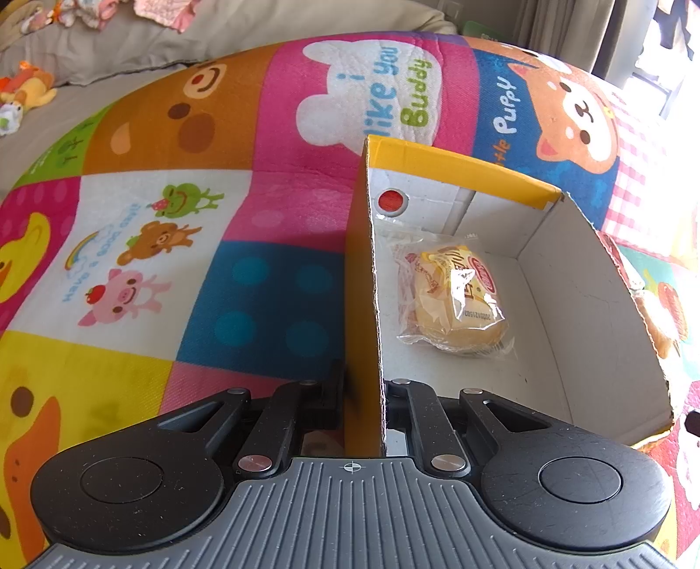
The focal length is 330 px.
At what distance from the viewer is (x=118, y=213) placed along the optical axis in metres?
0.25

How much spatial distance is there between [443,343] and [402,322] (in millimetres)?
28

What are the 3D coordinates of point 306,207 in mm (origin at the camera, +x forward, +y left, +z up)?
(251, 42, 66)

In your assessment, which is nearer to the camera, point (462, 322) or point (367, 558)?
point (367, 558)

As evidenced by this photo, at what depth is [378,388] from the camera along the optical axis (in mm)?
94

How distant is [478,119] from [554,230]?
0.452 ft

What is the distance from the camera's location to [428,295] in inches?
7.07

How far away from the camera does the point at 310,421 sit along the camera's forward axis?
3.61 inches

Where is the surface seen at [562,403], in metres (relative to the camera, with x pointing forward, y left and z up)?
(0.172, -0.130, -0.072)

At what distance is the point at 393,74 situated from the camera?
0.26 m

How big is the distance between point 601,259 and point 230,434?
0.708 feet

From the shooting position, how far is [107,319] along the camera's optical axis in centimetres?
16.5

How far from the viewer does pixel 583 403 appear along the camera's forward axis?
0.523 ft

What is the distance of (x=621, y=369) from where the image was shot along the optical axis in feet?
0.45

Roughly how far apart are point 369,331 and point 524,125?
289 millimetres

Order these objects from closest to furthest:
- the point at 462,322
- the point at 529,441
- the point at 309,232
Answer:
the point at 529,441
the point at 462,322
the point at 309,232

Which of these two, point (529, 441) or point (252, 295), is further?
point (252, 295)

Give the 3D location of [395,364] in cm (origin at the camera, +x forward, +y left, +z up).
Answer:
(17.5, -2.0, -4.0)

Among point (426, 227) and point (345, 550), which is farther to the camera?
point (426, 227)

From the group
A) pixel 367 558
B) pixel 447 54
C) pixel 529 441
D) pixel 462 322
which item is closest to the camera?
pixel 367 558

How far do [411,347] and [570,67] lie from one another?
45.8cm

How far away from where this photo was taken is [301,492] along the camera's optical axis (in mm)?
51

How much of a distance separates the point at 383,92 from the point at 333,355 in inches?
9.20
